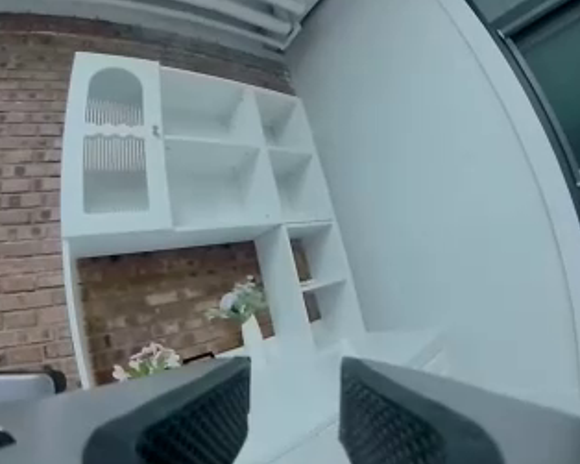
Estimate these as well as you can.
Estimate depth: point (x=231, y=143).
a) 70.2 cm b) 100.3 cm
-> b
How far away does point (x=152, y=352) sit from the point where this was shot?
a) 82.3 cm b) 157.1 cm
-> a
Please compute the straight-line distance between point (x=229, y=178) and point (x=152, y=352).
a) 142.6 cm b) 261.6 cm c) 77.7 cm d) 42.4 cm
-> c
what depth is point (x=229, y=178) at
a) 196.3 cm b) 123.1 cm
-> b
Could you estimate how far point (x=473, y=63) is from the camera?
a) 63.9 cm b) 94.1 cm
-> b
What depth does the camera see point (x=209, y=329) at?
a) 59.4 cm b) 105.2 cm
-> b
